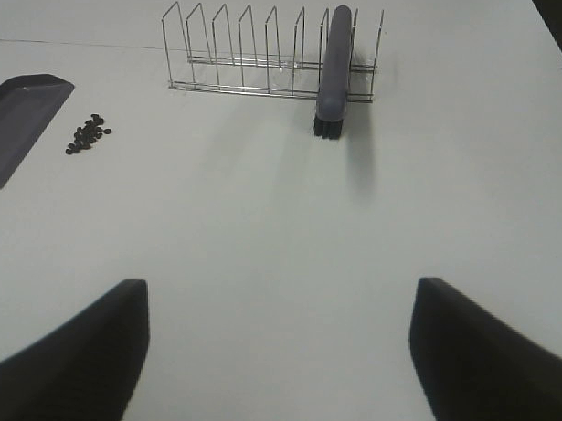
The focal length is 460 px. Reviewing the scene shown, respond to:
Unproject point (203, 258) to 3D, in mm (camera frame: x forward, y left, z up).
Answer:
(452, 76, -48)

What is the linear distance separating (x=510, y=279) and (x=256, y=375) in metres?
0.248

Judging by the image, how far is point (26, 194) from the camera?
0.514 meters

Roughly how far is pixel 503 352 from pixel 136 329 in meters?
0.078

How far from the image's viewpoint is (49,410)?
7.2cm

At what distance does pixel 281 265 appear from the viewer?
44.6cm

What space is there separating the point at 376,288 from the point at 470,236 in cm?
11.9

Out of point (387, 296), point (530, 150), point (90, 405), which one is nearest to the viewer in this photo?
point (90, 405)

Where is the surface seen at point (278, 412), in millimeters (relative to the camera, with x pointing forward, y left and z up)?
(354, 2, -152)

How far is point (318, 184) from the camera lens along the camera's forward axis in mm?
523

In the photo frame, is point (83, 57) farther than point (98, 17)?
No

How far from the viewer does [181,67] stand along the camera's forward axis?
70.8cm

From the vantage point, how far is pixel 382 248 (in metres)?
0.457

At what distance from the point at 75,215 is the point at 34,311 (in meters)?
0.116

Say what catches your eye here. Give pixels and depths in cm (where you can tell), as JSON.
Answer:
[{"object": "beans", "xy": [89, 133], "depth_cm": 58.9}, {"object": "wire rack", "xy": [262, 52]}]

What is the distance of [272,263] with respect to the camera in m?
0.447

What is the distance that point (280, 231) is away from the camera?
47.5 centimetres

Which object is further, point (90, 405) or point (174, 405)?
point (174, 405)
